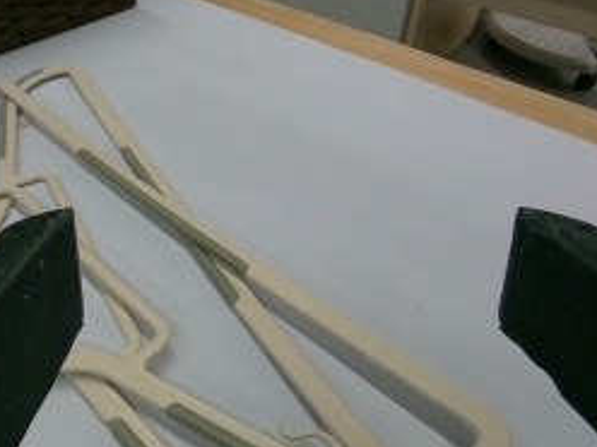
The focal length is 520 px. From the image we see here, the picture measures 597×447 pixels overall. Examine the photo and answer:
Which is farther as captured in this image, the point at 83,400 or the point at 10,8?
the point at 10,8

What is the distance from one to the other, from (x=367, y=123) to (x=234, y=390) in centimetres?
23.3

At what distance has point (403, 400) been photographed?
0.231 metres

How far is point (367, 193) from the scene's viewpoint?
331 millimetres

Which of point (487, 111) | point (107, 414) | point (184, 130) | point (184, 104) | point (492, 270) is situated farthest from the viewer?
point (487, 111)

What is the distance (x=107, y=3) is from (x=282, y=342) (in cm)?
39.9

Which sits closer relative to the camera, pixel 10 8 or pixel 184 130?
pixel 184 130

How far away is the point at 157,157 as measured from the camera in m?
0.339

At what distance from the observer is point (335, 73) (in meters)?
0.442

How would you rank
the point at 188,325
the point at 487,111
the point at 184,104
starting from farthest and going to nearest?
1. the point at 487,111
2. the point at 184,104
3. the point at 188,325

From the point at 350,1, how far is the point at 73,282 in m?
1.606

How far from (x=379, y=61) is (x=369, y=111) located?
0.425 feet

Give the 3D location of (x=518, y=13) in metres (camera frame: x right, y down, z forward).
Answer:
(0.554, -0.535, 1.362)

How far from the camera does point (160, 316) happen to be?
244 millimetres

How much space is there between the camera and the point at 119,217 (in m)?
0.294

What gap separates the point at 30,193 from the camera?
301 mm

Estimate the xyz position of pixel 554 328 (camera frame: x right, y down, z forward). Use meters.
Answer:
(0.040, 0.016, 0.087)

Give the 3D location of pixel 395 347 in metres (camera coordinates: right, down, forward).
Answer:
(0.044, 0.057, 0.251)

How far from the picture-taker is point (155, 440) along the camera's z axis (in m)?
0.202

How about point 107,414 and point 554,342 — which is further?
point 107,414

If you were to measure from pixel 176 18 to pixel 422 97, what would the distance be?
0.838ft

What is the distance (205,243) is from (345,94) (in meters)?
0.202

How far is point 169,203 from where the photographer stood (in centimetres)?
30.0
